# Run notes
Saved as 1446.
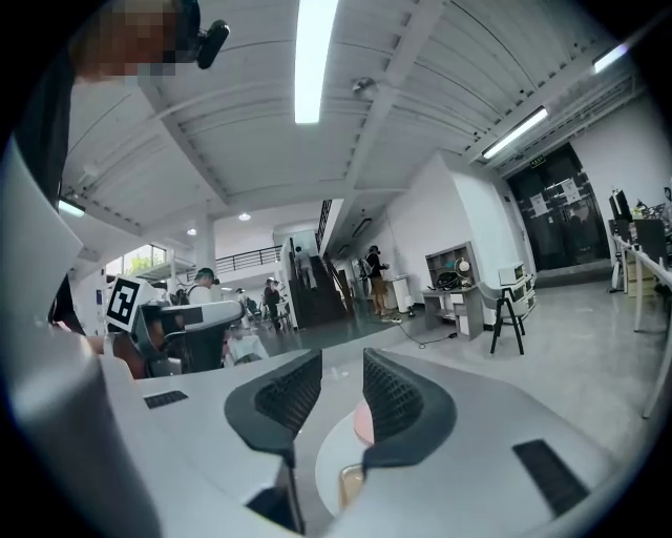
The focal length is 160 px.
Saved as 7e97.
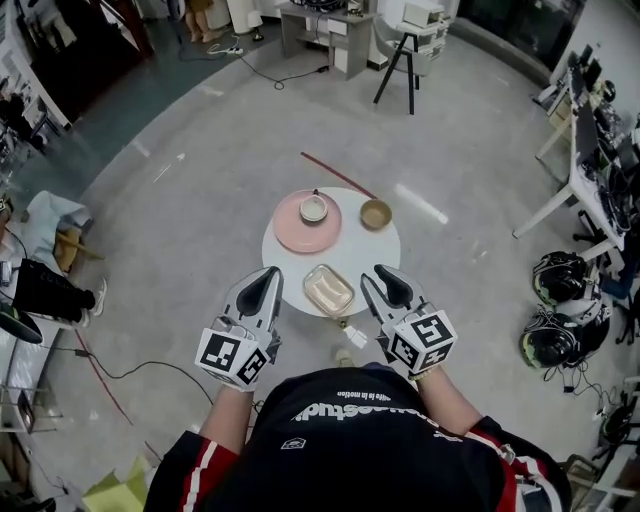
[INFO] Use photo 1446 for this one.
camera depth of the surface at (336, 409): 136 centimetres
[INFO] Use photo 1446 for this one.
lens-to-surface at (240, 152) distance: 160 centimetres
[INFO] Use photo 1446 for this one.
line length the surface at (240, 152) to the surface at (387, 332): 353 centimetres
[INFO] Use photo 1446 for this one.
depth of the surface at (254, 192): 241 centimetres
